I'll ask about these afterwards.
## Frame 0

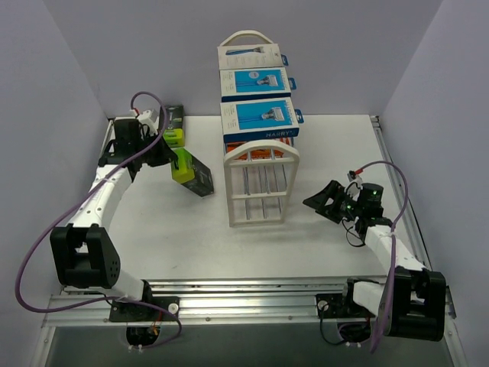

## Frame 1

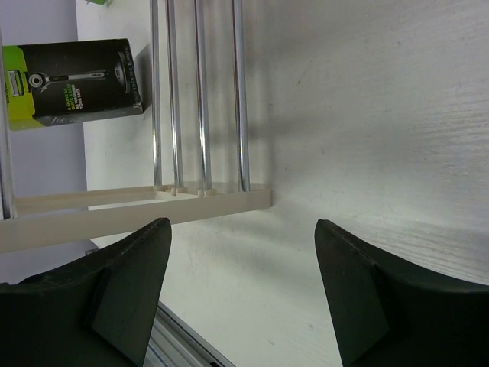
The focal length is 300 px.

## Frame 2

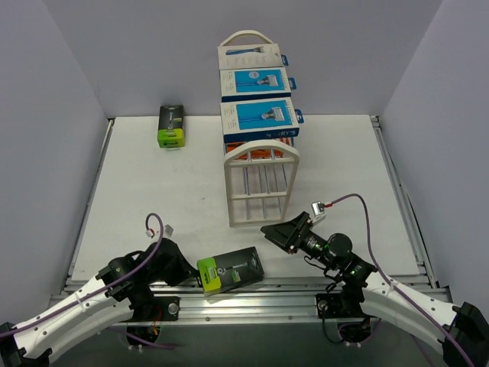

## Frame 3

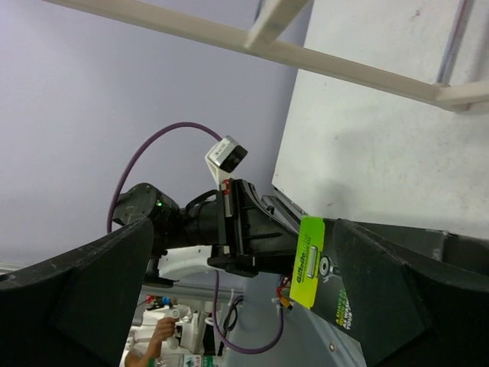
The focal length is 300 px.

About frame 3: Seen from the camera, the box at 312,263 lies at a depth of 32 centimetres.
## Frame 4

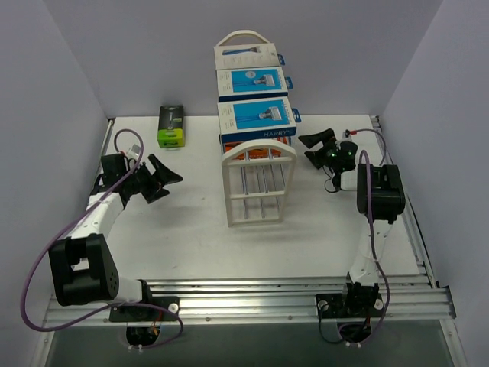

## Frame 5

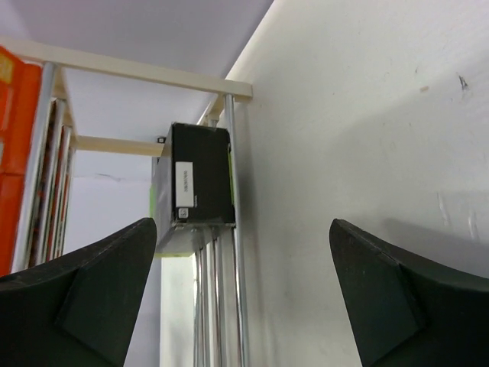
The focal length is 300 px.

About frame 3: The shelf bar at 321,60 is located 14 centimetres from the end effector's fingertips.
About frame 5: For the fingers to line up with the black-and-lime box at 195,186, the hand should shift 4 centimetres to the left.
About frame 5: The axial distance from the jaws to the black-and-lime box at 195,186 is 8 centimetres.
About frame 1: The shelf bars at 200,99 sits 20 centimetres from the gripper's fingertips.
